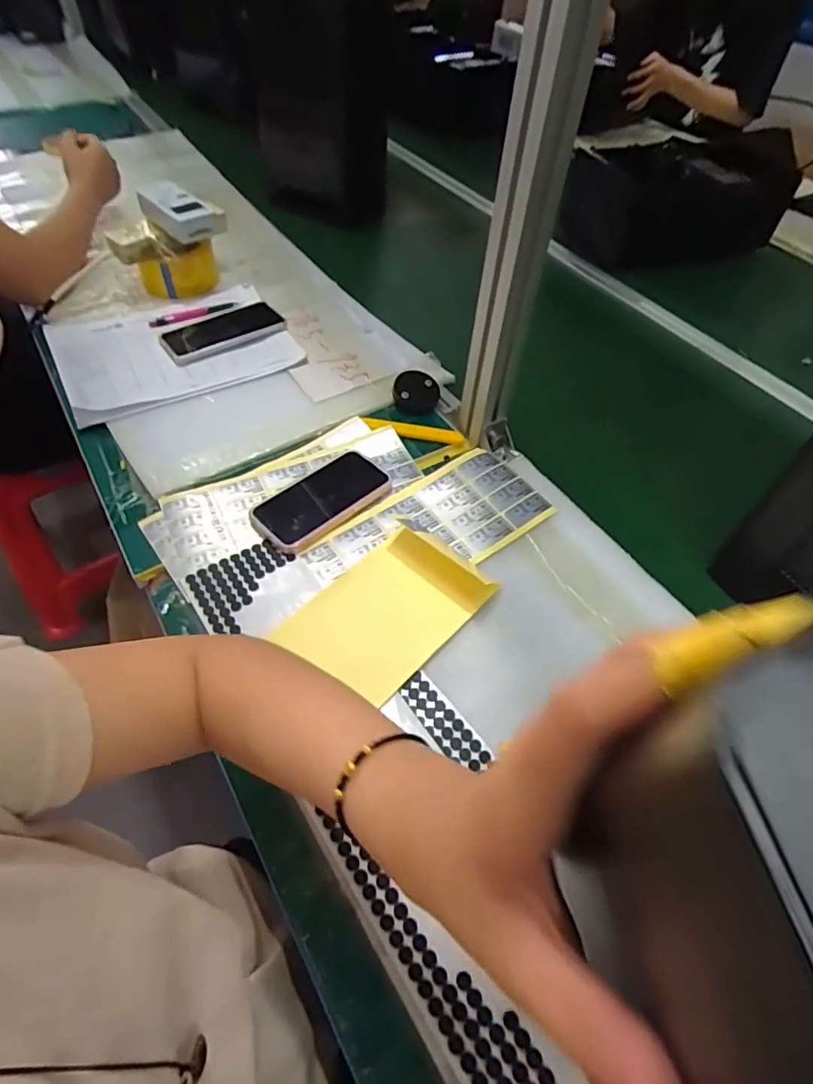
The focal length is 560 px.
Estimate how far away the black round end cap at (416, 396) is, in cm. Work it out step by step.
Edges: (392, 393), (440, 393)
True size: about 6.2 cm
Size in the image = 440 - 392 = 48 px
Depth = focal length * true size / size in the image = 560 * 6.2 / 48 = 72.3 cm
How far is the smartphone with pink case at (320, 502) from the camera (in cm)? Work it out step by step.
Edges: (263, 538), (379, 468)
True size: about 14.7 cm
Size in the image = sqrt((379 - 263)^2 + (538 - 468)^2) = 135 px
Depth = focal length * true size / size in the image = 560 * 14.7 / 135 = 61.0 cm
